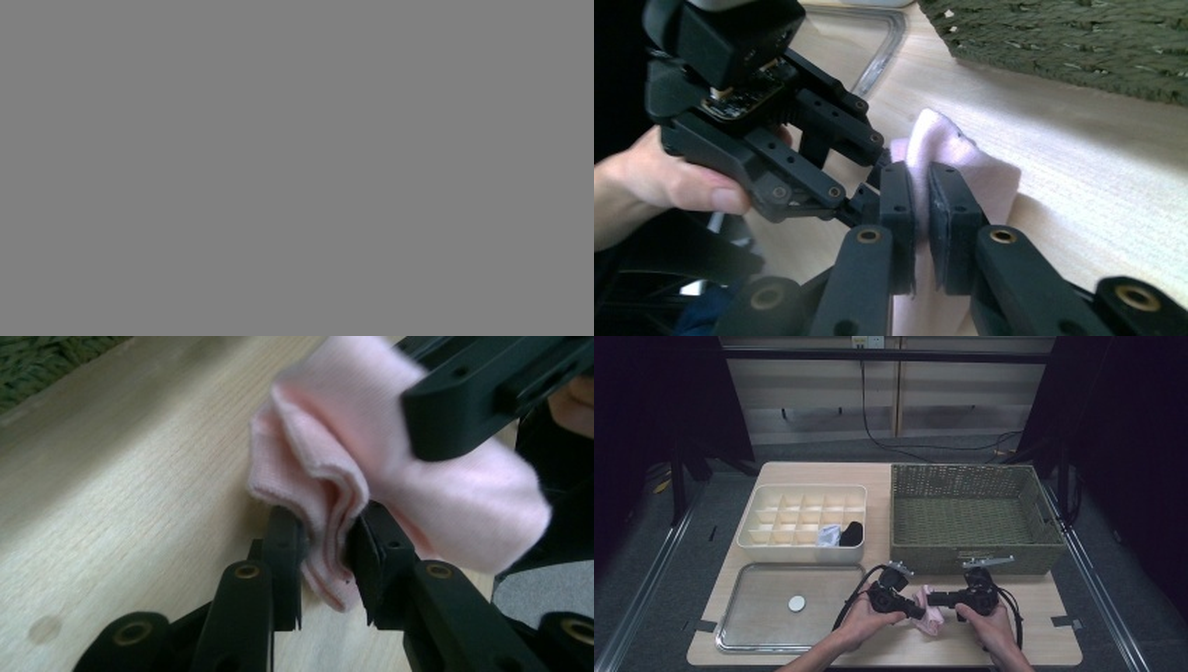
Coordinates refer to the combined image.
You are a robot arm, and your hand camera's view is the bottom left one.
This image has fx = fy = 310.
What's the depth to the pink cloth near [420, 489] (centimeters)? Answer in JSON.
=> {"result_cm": 7.3}
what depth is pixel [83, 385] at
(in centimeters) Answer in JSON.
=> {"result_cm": 9.6}
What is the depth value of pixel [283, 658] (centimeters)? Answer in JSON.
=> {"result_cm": 10.0}
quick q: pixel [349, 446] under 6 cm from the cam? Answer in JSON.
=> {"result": false}
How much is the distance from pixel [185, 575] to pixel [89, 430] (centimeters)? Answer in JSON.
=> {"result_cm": 5.4}
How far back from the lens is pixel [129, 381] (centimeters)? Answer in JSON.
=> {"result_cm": 10.3}
